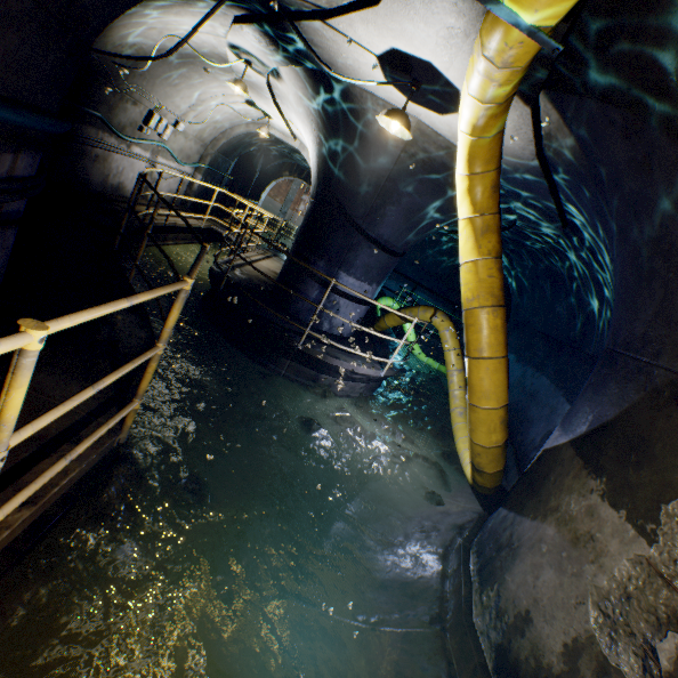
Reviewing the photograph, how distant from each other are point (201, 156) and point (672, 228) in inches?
528

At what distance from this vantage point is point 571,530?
103 inches

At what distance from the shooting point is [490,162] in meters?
3.42

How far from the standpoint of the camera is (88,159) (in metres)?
7.85

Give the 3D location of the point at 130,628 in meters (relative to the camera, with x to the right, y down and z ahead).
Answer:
(-1.41, 1.97, 2.53)

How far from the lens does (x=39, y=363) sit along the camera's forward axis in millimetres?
2884

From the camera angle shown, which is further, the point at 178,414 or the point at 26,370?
the point at 178,414

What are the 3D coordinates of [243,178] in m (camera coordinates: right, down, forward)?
(-4.86, -8.19, 18.78)

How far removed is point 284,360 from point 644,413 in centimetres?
522

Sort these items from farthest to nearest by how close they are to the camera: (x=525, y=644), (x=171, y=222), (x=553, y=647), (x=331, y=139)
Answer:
1. (x=171, y=222)
2. (x=331, y=139)
3. (x=525, y=644)
4. (x=553, y=647)

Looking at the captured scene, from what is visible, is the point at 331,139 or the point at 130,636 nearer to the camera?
the point at 130,636

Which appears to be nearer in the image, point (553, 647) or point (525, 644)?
point (553, 647)

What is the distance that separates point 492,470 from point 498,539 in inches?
34.9

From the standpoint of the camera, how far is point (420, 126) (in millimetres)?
5197

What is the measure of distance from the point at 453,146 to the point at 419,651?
5.91 meters

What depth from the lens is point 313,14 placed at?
13.0 ft

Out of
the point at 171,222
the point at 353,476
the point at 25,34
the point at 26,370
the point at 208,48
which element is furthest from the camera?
the point at 171,222

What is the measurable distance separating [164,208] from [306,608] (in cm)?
1136

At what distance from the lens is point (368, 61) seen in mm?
4127

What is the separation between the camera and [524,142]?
12.9 ft

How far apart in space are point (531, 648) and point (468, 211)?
11.9 ft

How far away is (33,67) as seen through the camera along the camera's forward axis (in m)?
2.34

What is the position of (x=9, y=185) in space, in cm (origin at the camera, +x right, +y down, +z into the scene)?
(-226, -105, 257)
